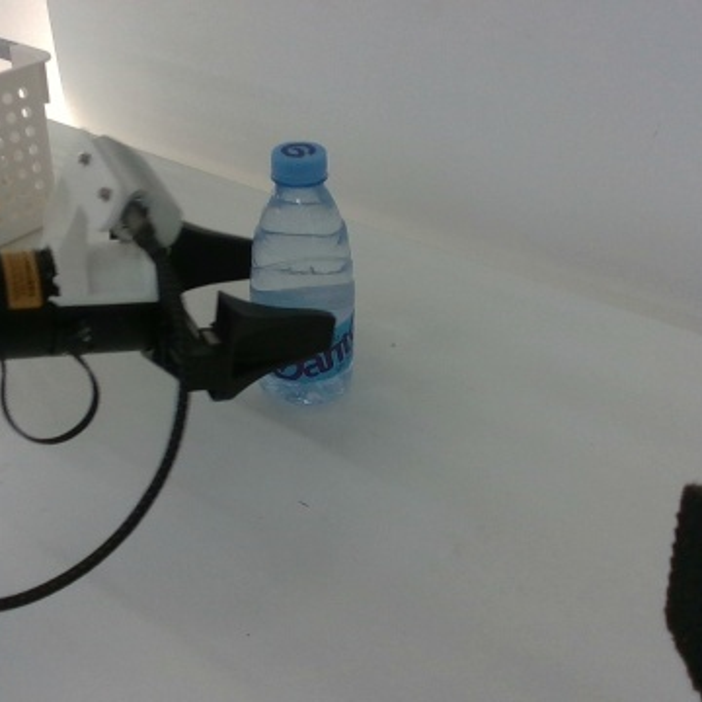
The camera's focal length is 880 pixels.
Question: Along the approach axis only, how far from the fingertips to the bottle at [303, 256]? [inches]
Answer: around 15.5 in

